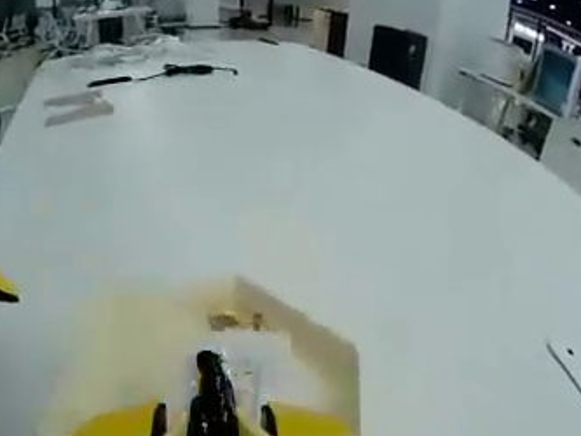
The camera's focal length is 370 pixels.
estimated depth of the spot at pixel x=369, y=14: 278.0 cm
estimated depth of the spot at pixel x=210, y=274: 33.6 cm
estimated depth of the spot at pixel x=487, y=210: 53.6 cm
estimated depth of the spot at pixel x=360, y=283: 35.8 cm
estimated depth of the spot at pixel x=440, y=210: 50.6 cm
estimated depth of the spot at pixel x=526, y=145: 251.7 cm
